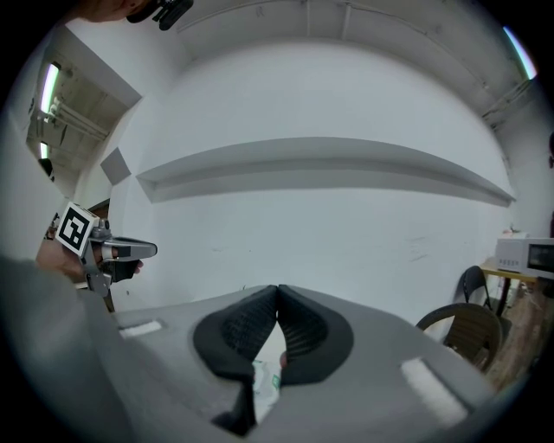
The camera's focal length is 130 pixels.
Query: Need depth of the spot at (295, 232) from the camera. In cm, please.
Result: Approximately 57.8 centimetres
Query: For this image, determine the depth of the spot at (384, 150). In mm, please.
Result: Approximately 457 millimetres
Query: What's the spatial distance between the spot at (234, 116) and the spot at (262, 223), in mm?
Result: Approximately 532 millimetres
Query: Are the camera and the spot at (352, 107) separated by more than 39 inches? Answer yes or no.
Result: No
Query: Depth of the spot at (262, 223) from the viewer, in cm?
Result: Approximately 59.9 centimetres
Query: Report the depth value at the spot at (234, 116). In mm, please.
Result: Approximately 502 millimetres
